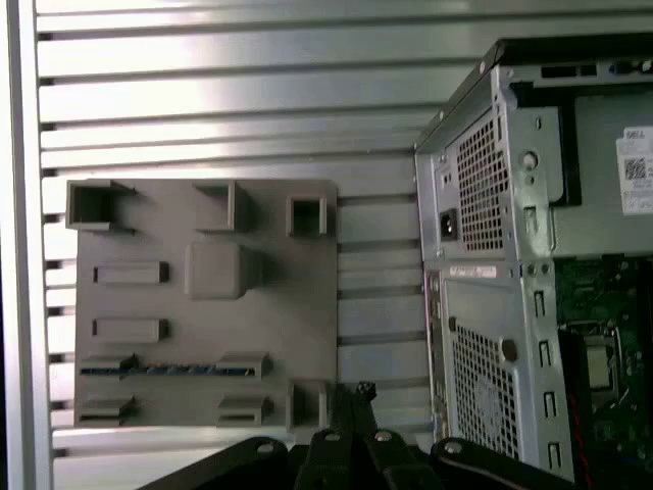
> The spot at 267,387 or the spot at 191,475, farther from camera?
the spot at 267,387
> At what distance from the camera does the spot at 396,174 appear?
35.1 centimeters
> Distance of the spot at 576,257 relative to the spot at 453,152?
12.4 centimeters
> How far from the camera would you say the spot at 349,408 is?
14.4 centimeters
